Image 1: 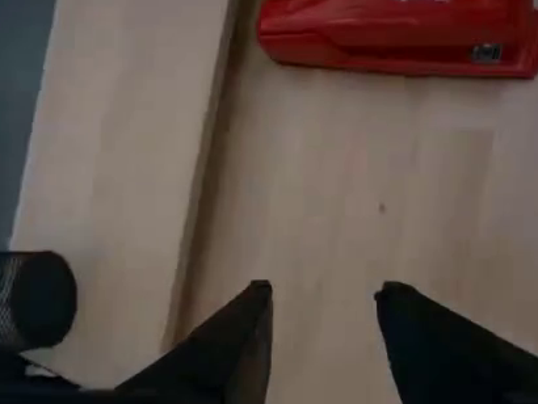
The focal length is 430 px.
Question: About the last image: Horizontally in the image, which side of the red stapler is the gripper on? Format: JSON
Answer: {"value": "left"}

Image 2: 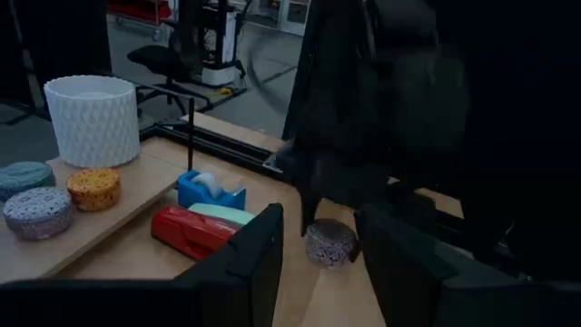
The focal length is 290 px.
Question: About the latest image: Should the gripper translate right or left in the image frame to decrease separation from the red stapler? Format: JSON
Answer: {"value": "left"}

